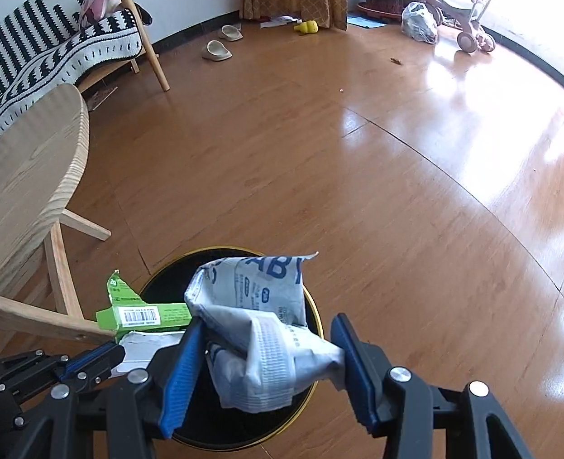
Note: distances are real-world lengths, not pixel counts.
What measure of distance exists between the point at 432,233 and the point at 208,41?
70.47 inches

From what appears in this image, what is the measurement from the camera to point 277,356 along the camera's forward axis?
0.083m

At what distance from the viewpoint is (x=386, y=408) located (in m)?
0.059

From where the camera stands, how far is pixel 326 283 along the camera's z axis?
56.2cm

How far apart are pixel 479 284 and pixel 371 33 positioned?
1.588 metres

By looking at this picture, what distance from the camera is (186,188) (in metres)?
0.755

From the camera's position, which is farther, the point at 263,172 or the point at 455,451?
the point at 263,172

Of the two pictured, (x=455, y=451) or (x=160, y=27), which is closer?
(x=455, y=451)

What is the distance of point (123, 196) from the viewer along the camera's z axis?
781 millimetres

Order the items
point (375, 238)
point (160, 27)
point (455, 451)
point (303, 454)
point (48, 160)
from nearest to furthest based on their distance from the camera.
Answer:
point (455, 451) < point (48, 160) < point (303, 454) < point (375, 238) < point (160, 27)

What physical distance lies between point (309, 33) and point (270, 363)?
1786 mm

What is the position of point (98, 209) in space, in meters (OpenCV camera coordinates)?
(-0.603, -0.079, 0.772)

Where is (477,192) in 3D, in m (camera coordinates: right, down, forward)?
(0.558, -0.118, 0.647)

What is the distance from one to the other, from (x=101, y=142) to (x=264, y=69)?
31.41 inches

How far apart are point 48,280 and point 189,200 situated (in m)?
0.432

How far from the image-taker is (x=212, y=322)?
10.2 cm

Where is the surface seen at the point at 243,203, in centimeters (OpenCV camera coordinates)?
(-9.6, -6.6, 69.9)

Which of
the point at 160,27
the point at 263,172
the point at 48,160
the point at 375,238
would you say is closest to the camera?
the point at 48,160

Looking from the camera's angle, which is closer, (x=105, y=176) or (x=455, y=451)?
(x=455, y=451)

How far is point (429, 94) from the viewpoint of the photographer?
0.921 m

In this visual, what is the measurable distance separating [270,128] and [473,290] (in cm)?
74.1

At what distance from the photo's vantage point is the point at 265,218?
2.187 feet

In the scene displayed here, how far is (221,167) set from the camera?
2.565ft
